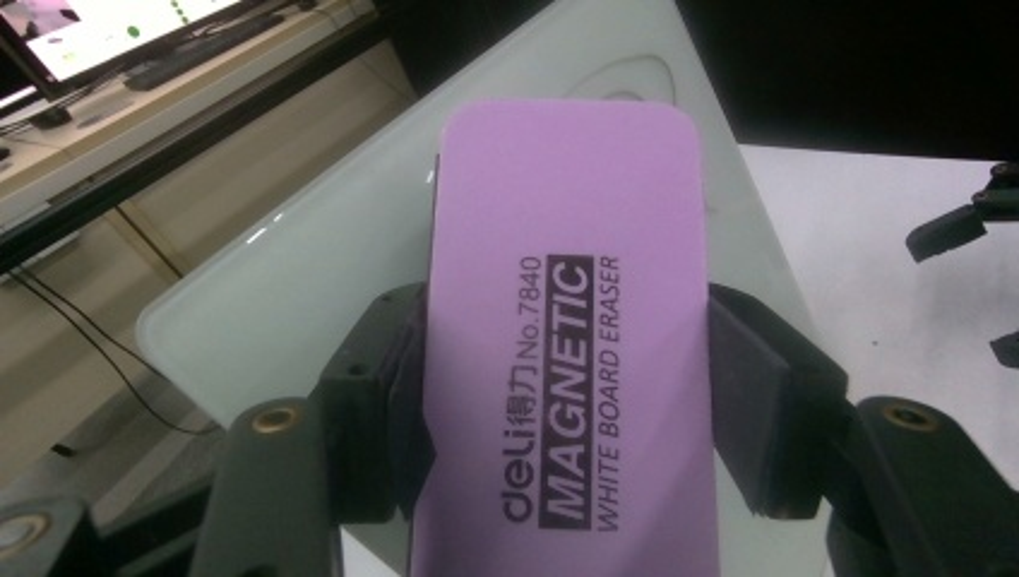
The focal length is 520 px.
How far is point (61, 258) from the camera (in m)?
1.085
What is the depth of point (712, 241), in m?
0.218
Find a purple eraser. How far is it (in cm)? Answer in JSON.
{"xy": [568, 491], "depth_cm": 8.4}
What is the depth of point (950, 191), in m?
0.440
